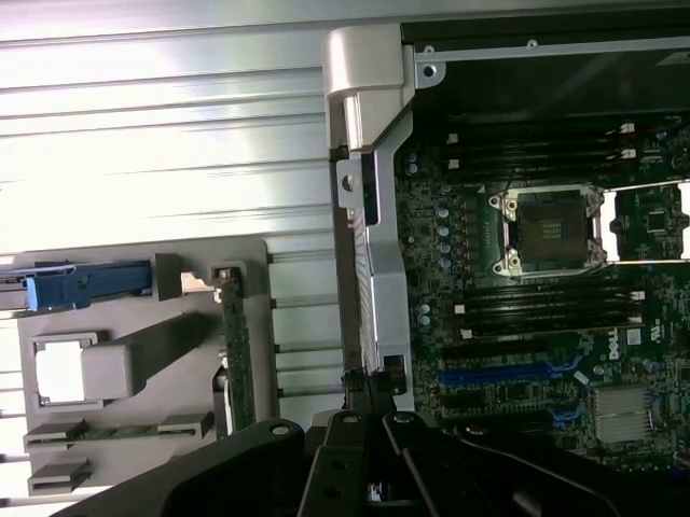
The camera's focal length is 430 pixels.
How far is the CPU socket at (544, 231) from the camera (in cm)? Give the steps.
Physical size ≈ 8.1 cm
Endpoints: (503, 233), (600, 229)
Apparent size = sqrt((600 - 503)^2 + (233 - 229)^2) = 97 px
Distance = focal length * physical size / apparent size = 430 * 8.1 / 97 = 35.9 cm
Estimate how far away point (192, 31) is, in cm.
36.2
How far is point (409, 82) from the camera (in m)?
0.203
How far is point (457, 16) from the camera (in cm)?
36.0
